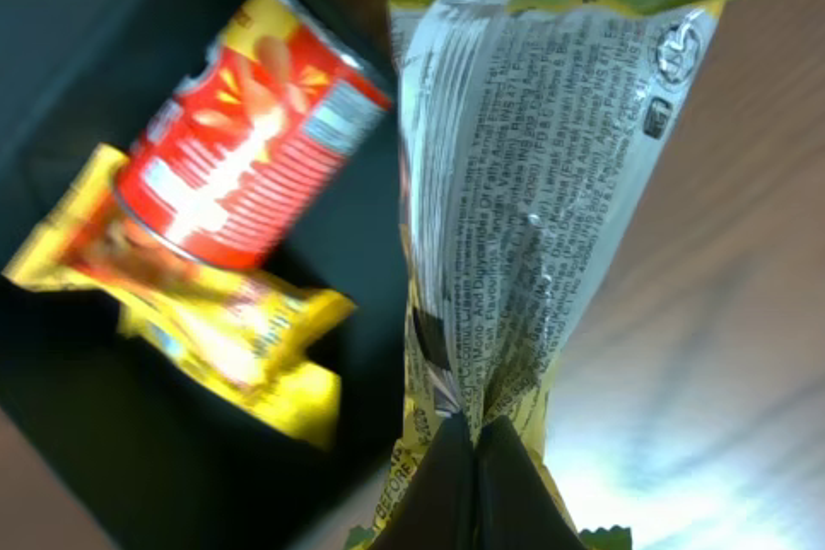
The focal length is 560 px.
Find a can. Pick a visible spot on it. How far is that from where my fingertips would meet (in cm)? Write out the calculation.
Where the fingertips would meet: pixel (466, 458), depth ≈ 9.5 cm
Can: pixel (258, 128), depth ≈ 19.9 cm
Forward = object depth - fingertip depth = 19.9 - 9.5 = 10.4 cm
Right of the fingertips ≈ -7.5 cm
Down from the fingertips ≈ -8.0 cm
Total distance = √(forward² + right² + down²) = √(10.4² + (-7.5)² + (-8.0)²) = 15.1 cm
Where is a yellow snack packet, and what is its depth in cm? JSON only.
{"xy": [228, 320], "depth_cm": 22.3}
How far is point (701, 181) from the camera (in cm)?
24.0
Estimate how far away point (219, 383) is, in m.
0.241
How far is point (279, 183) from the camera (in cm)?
20.6
